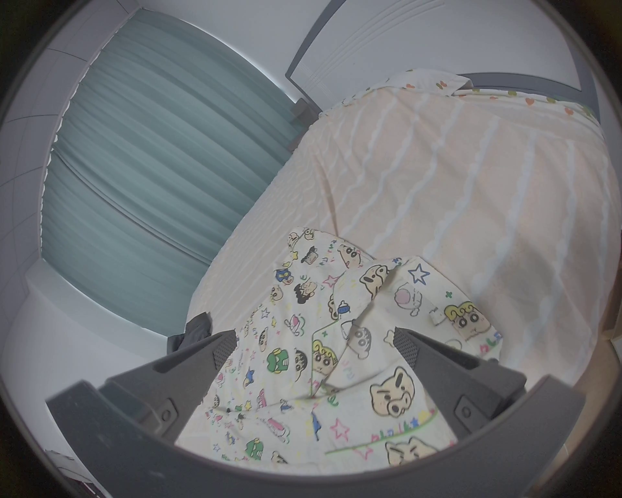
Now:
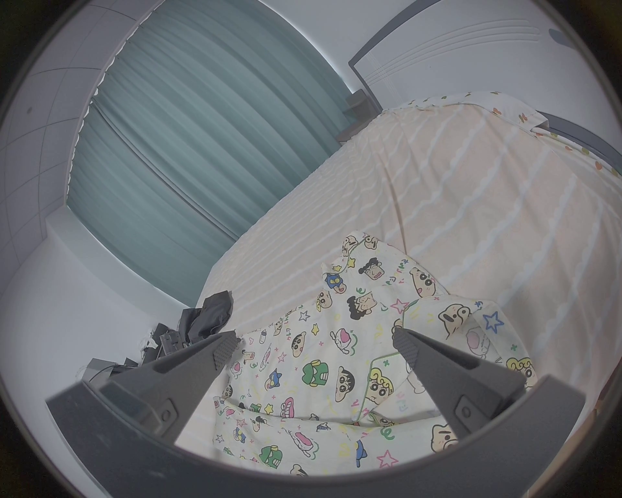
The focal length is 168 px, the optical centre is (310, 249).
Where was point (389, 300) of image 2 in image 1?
[322, 277]
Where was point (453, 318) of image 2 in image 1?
[372, 278]
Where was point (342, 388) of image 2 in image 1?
[297, 367]
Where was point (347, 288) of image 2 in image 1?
[294, 279]
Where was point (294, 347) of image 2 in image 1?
[261, 343]
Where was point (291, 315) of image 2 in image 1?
[254, 315]
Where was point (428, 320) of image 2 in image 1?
[351, 286]
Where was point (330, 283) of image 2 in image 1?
[279, 277]
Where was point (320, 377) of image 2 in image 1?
[283, 363]
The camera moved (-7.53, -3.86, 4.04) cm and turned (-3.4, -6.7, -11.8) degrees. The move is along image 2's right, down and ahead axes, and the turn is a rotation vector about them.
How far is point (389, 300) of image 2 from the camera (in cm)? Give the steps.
Match in image 1: (322, 277)
Lens distortion: too large to triangulate
Depth by eye ≈ 22.8 cm
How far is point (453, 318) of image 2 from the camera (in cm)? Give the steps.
Match in image 1: (372, 278)
Lens distortion: too large to triangulate
Depth by eye ≈ 15.1 cm
